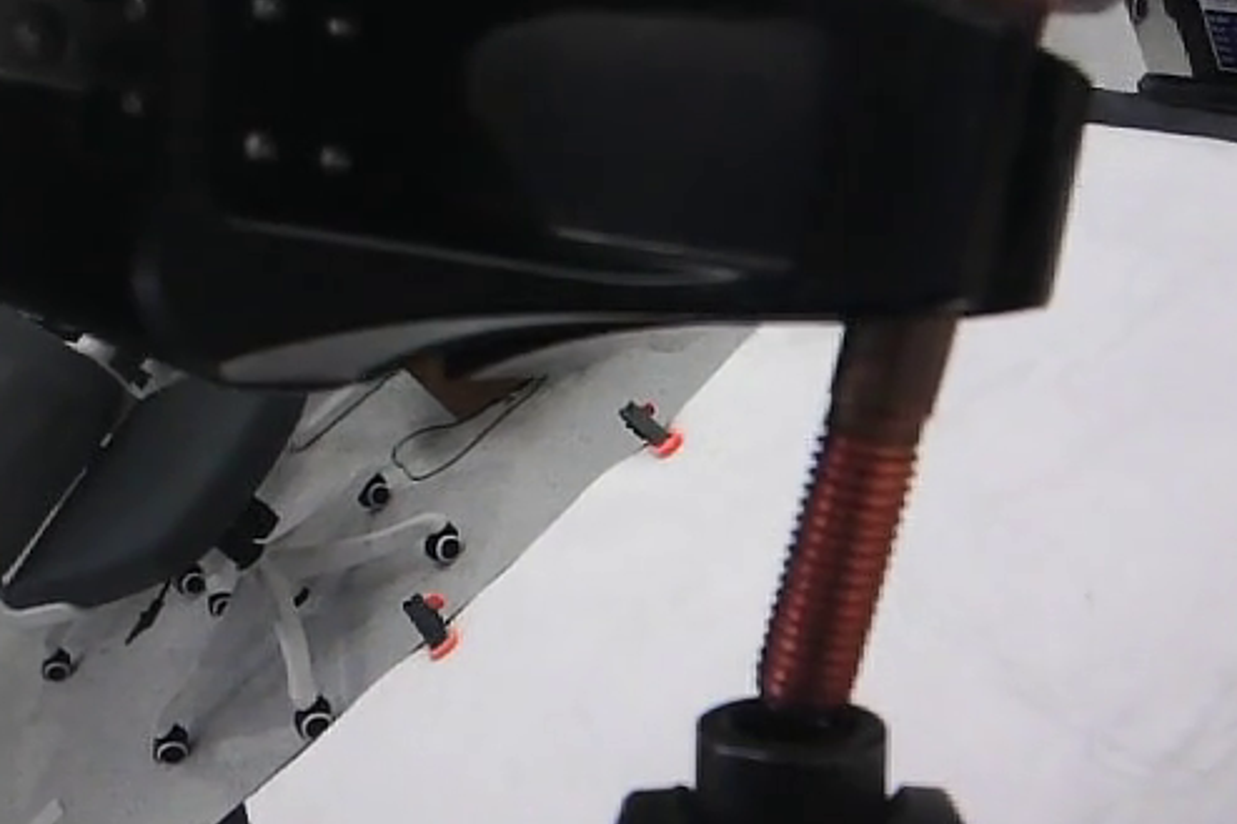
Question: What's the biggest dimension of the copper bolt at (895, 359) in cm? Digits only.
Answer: 3.5

